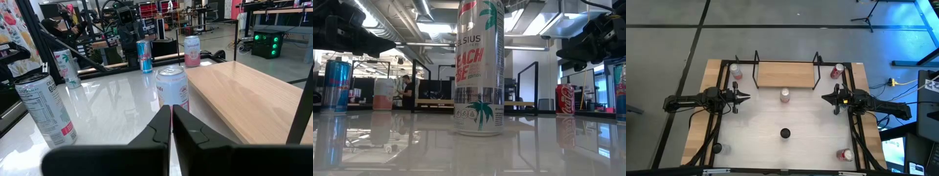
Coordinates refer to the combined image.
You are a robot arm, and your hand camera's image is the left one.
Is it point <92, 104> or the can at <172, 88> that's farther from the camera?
Point <92, 104>.

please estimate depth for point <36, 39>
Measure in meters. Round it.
Roughly 0.63 m.

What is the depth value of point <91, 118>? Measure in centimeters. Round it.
Roughly 43 cm.

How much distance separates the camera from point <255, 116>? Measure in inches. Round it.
Roughly 11 in.

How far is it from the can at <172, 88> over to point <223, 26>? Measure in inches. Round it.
Roughly 223 in.

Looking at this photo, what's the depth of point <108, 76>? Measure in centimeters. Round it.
Roughly 72 cm.

